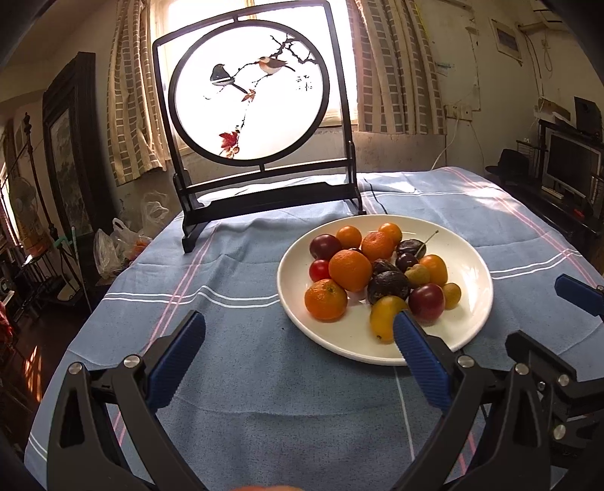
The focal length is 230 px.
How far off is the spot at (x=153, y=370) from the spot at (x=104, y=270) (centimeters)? About 117.5 cm.
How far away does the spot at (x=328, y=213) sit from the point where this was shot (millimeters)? Its depth is about 460 mm.
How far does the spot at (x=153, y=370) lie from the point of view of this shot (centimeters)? Looks like 6.3 cm.
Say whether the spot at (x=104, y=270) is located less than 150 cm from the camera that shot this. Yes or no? yes
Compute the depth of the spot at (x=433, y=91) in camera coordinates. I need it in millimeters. Roughly 703 mm from the viewpoint.
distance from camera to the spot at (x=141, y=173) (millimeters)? About 869 mm from the camera.
